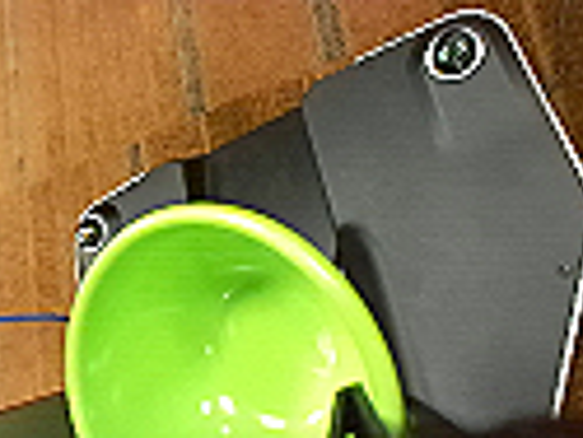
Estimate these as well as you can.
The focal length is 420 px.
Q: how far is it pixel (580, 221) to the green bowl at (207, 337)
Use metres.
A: Looks like 0.332 m.
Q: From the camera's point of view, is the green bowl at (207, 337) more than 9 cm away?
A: yep
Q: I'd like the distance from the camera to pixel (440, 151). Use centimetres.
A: Maybe 41.5 cm.
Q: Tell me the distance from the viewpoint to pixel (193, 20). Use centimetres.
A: Roughly 95.9 cm from the viewpoint.
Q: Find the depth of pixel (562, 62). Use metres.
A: It's roughly 0.620 m from the lens.
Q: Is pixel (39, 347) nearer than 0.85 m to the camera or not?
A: nope
